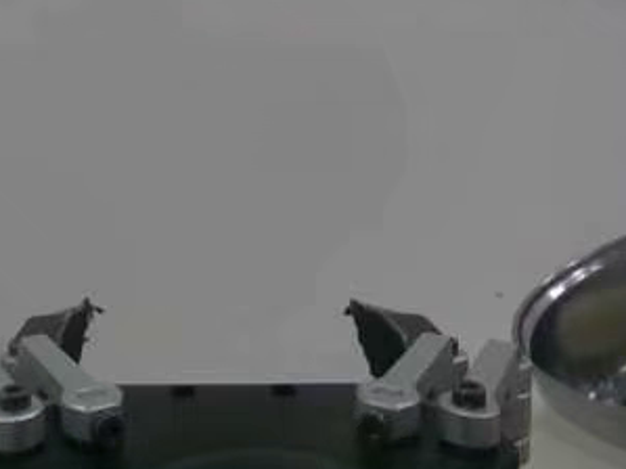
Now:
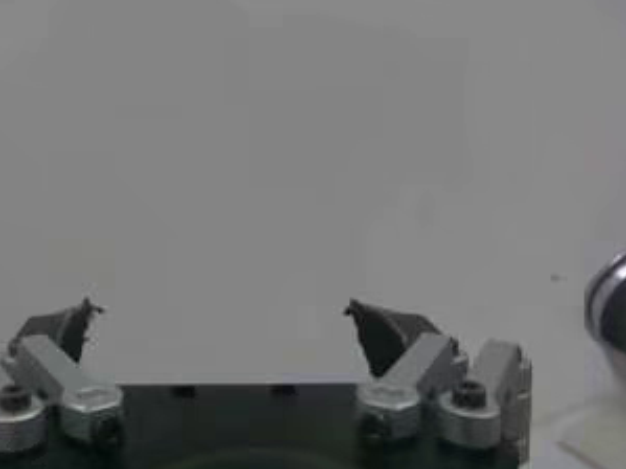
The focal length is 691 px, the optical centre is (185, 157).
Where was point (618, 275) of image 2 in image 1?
[550, 295]
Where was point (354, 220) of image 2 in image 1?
[304, 233]
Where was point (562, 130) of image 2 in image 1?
[508, 147]
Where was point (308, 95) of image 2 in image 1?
[260, 108]
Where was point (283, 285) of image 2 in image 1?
[233, 298]
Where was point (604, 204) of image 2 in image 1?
[547, 220]
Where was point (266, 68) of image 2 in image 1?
[219, 80]
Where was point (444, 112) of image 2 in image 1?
[394, 127]
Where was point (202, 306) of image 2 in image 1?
[151, 318]
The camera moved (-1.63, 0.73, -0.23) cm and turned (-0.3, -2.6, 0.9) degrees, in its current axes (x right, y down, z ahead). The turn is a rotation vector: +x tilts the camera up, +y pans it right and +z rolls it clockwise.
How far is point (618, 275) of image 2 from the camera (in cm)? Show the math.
Match in image 1: (550, 295)
Lens distortion: small
Corrected for the turn = (550, 295) rotated by (0.3, 2.6, -0.9) degrees = (593, 289)
Parallax in x = 593 - 618 = -25 px
Pixels from centre = 593 - 185 = 408 px
Depth = (focal length * move right - pixels from centre * move ahead) / parallax = (691 * (-1.63) - 408 * (-0.23)) / (-25) = (-1126.33 - (-93.84)) / (-25) = -1032.49 / (-25) = 41.3 cm
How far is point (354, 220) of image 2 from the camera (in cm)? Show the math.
Match in image 1: (304, 233)
Lens distortion: small
Corrected for the turn = (304, 233) rotated by (0.3, 2.6, -0.9) degrees = (338, 228)
Parallax in x = 338 - 354 = -16 px
Pixels from centre = 338 - 185 = 153 px
Depth = (focal length * move right - pixels from centre * move ahead) / parallax = (691 * (-1.63) - 153 * (-0.23)) / (-16) = (-1126.33 - (-35.19)) / (-16) = -1091.14 / (-16) = 68.2 cm
